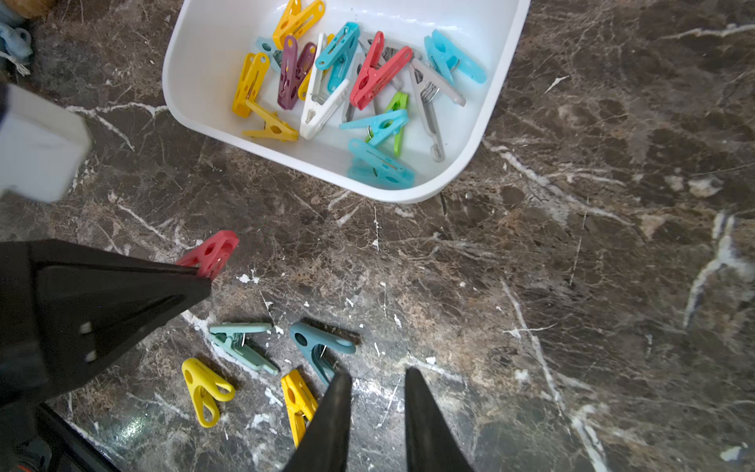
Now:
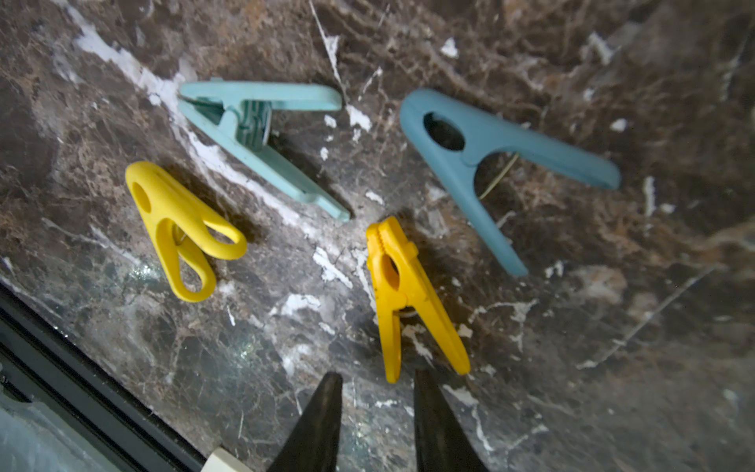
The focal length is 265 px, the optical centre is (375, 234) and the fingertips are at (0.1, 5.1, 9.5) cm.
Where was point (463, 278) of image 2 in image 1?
[325, 393]
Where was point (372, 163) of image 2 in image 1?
[285, 347]
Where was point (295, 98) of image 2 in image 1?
[253, 330]
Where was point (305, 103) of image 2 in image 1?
[257, 330]
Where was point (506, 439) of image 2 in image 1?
out of view
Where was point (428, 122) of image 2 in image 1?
[297, 335]
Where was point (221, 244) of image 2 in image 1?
[223, 393]
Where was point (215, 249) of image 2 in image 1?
[220, 397]
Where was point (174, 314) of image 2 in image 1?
[195, 439]
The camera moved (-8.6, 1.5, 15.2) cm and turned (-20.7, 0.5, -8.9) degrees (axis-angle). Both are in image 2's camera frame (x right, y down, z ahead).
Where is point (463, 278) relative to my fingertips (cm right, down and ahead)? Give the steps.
Same point in image 1: (325, 393)
Lens distortion: small
With the camera's turn undone = (325, 393) rotated by (20.7, -0.5, 8.9) degrees = (315, 274)
Parallax in x = 315 - 463 = -148 px
Pixels from centre = 315 - 375 = -60 px
Depth = (focal length * move right - pixels from centre * move ahead) / parallax = (265 * (-8.6) - (-60) * 15.2) / (-148) = (-2279 - (-912)) / (-148) = -1367 / (-148) = 9.2 cm
Right of the camera = (x - centre x) * depth / focal length = (463 - 375) * 9.2 / 265 = 3.1 cm
Down from the camera = (y - centre y) * depth / focal length = (278 - 234) * 9.2 / 265 = 1.5 cm
Offset = (right, down, depth) - fingertips = (3.1, 1.5, 9.2) - (0.1, 5.1, 9.5) = (3.0, -3.6, -0.3) cm
Is that point where the fingertips would close? no
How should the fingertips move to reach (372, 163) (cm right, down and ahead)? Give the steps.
Same point in image 1: (285, 347)
Lens distortion: small
With the camera's turn undone = (285, 347) rotated by (20.7, -0.5, 8.9) degrees = (281, 232)
Parallax in x = 281 - 372 = -91 px
Pixels from centre = 281 - 375 = -94 px
Depth = (focal length * move right - pixels from centre * move ahead) / parallax = (265 * (-8.6) - (-94) * 15.2) / (-91) = (-2279 - (-1428.8)) / (-91) = -850.2 / (-91) = 9.3 cm
Right of the camera ≈ -0.1 cm
Down from the camera ≈ -2.3 cm
Offset = (right, down, depth) - fingertips = (-0.1, -2.3, 9.3) - (0.1, 5.1, 9.5) = (-0.2, -7.4, -0.2) cm
Is that point where the fingertips would close? no
